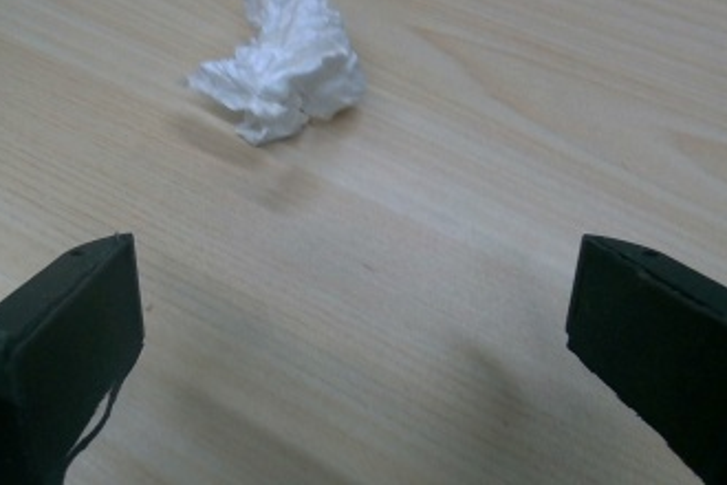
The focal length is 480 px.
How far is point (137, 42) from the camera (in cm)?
15.8
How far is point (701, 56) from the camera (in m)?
0.163
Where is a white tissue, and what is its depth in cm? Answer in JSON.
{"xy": [291, 78], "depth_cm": 12.4}
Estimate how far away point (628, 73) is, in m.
0.158
